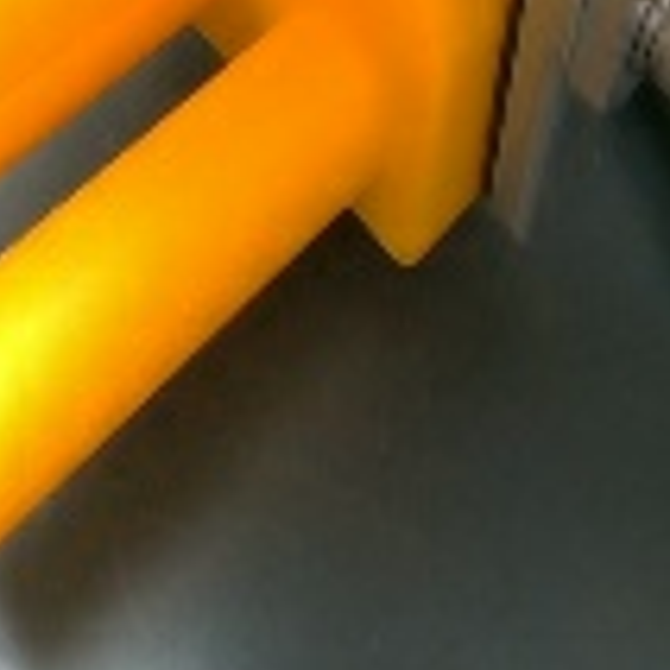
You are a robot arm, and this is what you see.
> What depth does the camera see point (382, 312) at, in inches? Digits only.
6.0
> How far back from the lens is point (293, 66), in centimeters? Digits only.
12.8
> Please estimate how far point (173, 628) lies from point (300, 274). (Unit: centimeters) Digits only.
4.4
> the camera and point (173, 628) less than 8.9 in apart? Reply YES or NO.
YES.
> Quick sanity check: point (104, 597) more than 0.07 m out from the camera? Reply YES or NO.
YES.
